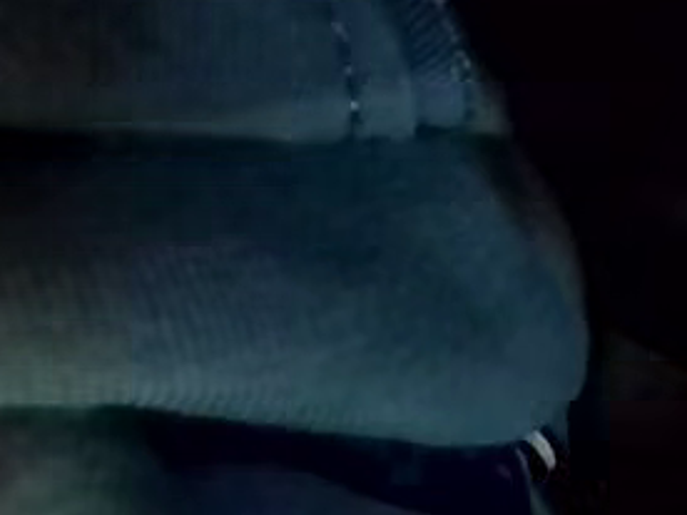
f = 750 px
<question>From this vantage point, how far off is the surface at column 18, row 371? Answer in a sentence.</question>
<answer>Along the camera's viewing axis, the surface at column 18, row 371 is 56 millimetres out.</answer>
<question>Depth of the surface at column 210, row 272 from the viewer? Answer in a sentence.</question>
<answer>The distance between the lens and the surface at column 210, row 272 is 59 millimetres.</answer>
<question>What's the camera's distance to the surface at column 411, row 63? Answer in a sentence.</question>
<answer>The z-distance from the camera to the surface at column 411, row 63 is 68 millimetres.</answer>
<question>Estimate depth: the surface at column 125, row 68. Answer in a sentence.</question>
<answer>From the viewpoint of this photo, the surface at column 125, row 68 is 59 millimetres away.</answer>
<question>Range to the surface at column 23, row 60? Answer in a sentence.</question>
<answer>The camera is separated from the surface at column 23, row 60 by 58 millimetres.</answer>
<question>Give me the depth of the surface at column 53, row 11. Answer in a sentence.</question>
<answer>The distance between the lens and the surface at column 53, row 11 is 59 millimetres.</answer>
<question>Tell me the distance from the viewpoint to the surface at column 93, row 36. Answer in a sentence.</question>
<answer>Relative to the camera, the surface at column 93, row 36 sits at a depth of 59 millimetres.</answer>
